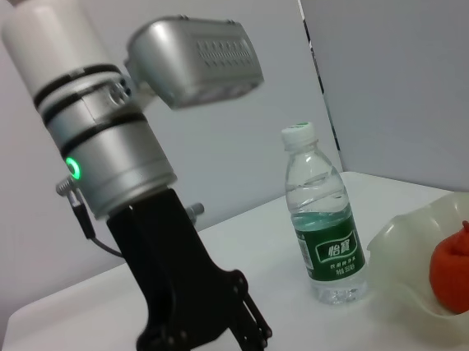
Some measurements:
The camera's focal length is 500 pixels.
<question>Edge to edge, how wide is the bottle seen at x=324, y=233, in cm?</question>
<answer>About 5.9 centimetres</answer>
